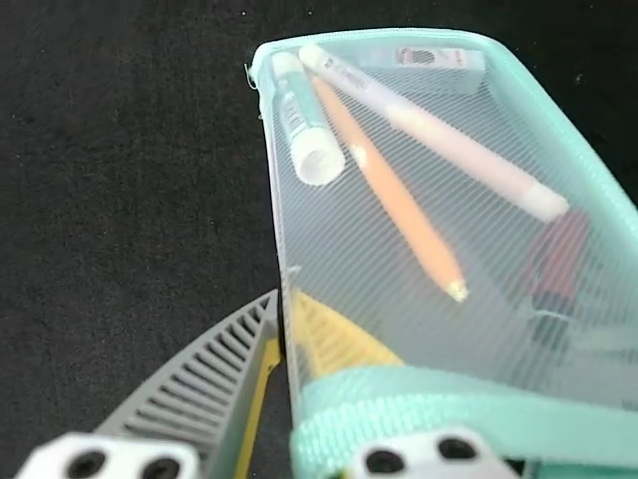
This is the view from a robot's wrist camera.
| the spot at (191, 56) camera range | 0.20 m |
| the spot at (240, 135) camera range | 0.21 m |
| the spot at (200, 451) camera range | 0.08 m |
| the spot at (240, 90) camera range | 0.21 m |
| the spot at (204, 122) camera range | 0.21 m |
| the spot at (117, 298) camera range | 0.23 m |
